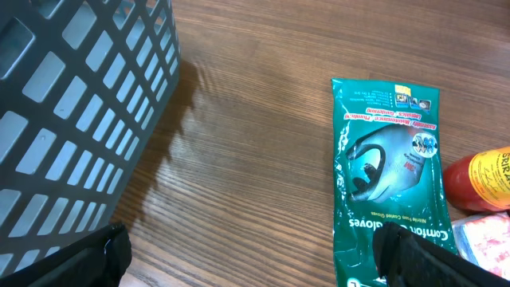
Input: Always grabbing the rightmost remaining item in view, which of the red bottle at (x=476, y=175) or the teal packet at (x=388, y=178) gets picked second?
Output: The teal packet
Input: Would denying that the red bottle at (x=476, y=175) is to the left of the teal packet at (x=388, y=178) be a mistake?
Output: No
